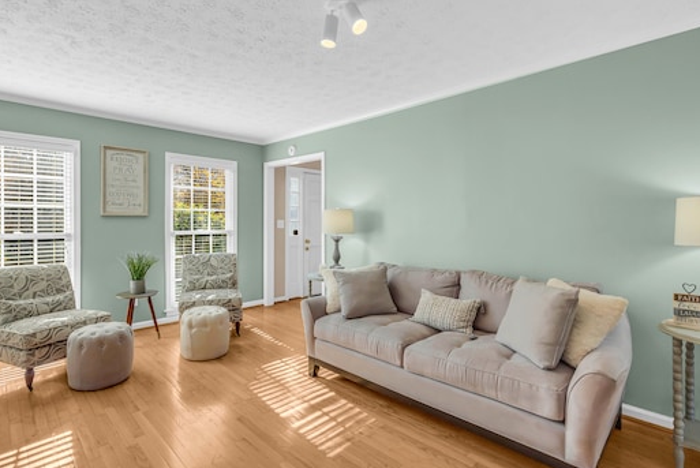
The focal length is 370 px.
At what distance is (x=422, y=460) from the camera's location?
2.11 meters

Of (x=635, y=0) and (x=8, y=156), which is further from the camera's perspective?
(x=8, y=156)

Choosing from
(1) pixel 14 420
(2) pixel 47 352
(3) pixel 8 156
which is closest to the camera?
(1) pixel 14 420

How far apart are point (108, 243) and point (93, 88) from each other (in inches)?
68.9

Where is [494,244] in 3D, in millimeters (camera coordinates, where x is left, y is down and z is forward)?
(-1261, 92, 3264)

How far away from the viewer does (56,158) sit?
12.8ft

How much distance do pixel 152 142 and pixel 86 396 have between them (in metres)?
2.98

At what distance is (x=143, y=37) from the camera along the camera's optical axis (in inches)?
96.3

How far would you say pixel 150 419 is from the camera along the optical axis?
2.49 metres

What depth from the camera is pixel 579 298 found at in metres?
2.17

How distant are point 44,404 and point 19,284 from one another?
3.81ft

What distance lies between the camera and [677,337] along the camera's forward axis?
201 centimetres

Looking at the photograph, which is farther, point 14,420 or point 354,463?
point 14,420

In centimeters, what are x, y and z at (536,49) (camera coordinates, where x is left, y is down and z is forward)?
(-136, -134, 268)

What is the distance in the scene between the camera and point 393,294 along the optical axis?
345 centimetres

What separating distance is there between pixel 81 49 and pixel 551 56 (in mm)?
3459

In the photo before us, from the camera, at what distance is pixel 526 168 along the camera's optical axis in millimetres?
3055

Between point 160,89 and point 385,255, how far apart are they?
2.79 metres

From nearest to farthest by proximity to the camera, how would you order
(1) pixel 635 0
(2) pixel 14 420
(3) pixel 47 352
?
(1) pixel 635 0, (2) pixel 14 420, (3) pixel 47 352

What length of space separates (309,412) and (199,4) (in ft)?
8.71

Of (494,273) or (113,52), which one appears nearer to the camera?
(113,52)

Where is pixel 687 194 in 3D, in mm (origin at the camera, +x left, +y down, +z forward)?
(-2104, -250, 2344)

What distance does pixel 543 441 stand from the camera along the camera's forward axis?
6.34ft
